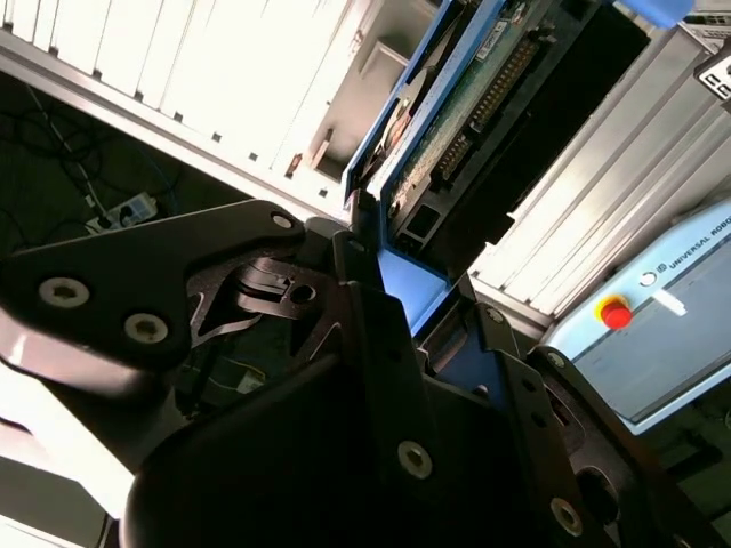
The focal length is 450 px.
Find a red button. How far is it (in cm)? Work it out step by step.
Pixel: (615, 314)
Edge pixels: (605, 304), (626, 325)
Apparent size = sqrt((626 - 605)^2 + (325 - 304)^2) = 30 px
Physical size: about 3.1 cm
Distance from the camera = focal length * physical size / apparent size = 450 * 3.1 / 30 = 46.5 cm
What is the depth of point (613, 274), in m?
0.523
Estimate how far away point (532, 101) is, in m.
0.112
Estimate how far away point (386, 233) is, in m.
0.139
